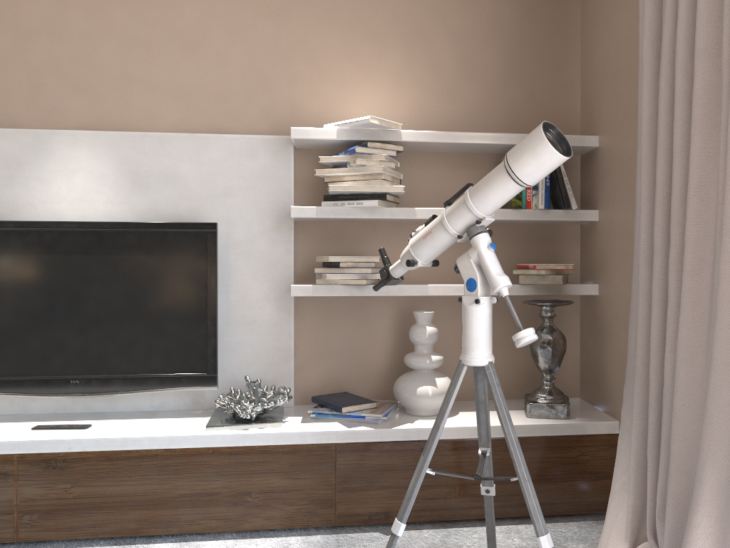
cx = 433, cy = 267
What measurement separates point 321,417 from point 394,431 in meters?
0.34

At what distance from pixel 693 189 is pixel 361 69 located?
1.72 metres

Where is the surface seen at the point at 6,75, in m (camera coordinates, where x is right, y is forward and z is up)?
(-1.82, 2.67, 0.82)

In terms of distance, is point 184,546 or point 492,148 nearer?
point 184,546

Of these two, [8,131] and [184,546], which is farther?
[8,131]

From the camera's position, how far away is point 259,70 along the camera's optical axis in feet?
9.18

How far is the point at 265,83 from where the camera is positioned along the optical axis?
9.20ft

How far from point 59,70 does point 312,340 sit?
159 cm

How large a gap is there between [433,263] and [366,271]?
25.1 inches

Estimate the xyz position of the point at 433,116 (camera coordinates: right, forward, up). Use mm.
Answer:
(-3, 2899, 698)

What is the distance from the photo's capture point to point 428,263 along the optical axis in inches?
77.9

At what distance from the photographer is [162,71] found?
2747mm

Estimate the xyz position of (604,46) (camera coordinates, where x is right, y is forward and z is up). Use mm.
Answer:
(736, 2698, 953)

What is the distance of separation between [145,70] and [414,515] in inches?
86.4

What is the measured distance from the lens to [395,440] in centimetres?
244

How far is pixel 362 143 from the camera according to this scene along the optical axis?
8.49ft

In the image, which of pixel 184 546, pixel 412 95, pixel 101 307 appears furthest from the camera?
pixel 412 95

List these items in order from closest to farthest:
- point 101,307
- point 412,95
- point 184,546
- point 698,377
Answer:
point 698,377
point 184,546
point 101,307
point 412,95

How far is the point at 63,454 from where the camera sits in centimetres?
228

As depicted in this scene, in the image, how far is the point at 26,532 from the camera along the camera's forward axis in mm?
2268

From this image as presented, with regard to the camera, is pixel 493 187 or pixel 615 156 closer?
pixel 493 187

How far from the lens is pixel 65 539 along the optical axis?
2.29 metres

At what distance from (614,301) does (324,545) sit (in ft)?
4.84
